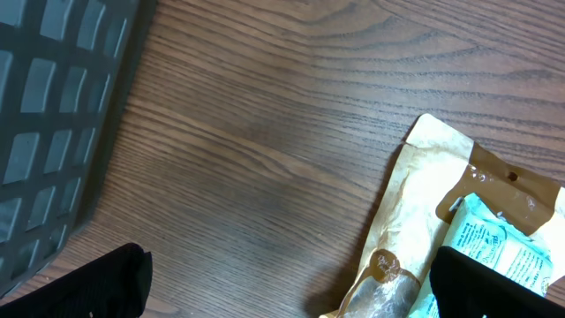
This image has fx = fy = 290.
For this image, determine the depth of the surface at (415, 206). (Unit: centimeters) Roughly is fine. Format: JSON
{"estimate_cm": 20}
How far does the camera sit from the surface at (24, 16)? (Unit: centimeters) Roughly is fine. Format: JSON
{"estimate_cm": 12}
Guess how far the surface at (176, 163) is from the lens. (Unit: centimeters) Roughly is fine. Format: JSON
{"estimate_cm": 24}
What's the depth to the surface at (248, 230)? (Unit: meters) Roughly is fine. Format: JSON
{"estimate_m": 0.24}
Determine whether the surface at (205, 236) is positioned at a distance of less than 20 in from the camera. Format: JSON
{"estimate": true}
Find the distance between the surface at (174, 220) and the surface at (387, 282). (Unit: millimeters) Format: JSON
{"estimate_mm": 178}
